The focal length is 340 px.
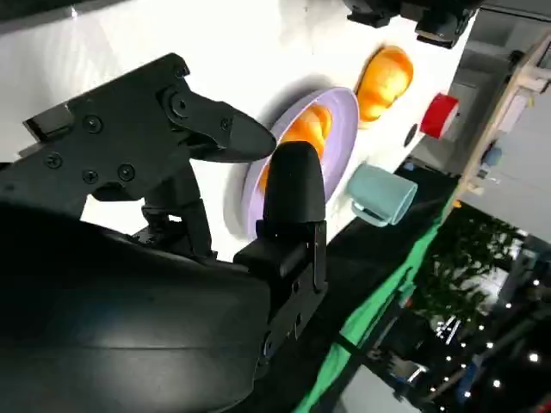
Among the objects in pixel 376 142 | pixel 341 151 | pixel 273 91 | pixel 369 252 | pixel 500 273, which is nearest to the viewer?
pixel 273 91

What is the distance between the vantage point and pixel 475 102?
2024 millimetres

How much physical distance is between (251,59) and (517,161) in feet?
8.109

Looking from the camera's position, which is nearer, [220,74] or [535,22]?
[220,74]

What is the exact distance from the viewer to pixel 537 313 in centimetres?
407.4

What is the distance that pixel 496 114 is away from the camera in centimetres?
178.0

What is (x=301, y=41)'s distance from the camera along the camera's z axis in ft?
0.967

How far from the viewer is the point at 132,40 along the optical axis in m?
0.179

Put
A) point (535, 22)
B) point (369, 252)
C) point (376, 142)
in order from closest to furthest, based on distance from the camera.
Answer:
point (376, 142) → point (369, 252) → point (535, 22)

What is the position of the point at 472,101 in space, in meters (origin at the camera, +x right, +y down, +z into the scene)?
(1.197, -0.665, 2.035)

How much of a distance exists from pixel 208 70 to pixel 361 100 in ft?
0.825

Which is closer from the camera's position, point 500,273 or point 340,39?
point 340,39

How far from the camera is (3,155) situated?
0.158 metres

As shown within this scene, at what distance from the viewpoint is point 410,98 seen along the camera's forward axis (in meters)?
0.618

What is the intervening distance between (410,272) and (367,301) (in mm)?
369

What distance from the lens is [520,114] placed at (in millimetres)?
1908

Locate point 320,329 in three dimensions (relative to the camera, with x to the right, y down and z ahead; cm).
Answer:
(11.6, 30.8, 86.9)

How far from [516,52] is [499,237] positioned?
8.397 ft

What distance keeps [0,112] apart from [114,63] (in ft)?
0.192

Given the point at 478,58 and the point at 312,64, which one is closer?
the point at 312,64

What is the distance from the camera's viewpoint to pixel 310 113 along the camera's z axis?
0.326 meters

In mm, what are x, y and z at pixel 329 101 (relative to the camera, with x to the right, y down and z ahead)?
(58, -116, 361)

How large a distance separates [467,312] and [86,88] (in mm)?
4646
